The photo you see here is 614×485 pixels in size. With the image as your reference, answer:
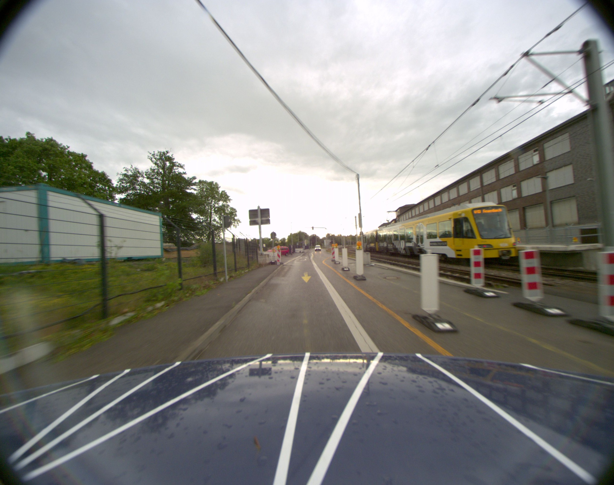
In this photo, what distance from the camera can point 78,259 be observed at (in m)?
8.56

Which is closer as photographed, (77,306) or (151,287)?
(77,306)

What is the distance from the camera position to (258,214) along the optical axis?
19.0m

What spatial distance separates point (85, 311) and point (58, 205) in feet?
23.7

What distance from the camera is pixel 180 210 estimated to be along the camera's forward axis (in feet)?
147

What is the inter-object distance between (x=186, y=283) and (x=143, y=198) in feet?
169

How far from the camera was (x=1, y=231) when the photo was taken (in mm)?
7409

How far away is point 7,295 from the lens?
15.8ft

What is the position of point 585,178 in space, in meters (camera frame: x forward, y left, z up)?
(27.42, -35.22, 8.45)

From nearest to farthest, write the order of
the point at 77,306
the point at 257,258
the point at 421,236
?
1. the point at 77,306
2. the point at 257,258
3. the point at 421,236

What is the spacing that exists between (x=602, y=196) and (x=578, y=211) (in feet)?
114

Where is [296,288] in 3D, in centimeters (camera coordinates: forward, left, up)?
(843, 47, -171)

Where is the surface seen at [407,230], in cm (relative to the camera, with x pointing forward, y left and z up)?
(2110, -970, 146)

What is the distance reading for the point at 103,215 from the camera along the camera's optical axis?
31.9 feet

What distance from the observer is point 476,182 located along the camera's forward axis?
46814 mm

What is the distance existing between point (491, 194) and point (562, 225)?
45.8 feet

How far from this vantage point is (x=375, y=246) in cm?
3208

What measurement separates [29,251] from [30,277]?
201 centimetres

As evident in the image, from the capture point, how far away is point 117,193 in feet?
154

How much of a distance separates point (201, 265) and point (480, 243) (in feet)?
51.5

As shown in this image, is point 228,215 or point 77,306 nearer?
point 77,306

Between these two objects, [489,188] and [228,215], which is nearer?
[489,188]

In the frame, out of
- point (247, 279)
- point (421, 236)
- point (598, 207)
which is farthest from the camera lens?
point (421, 236)
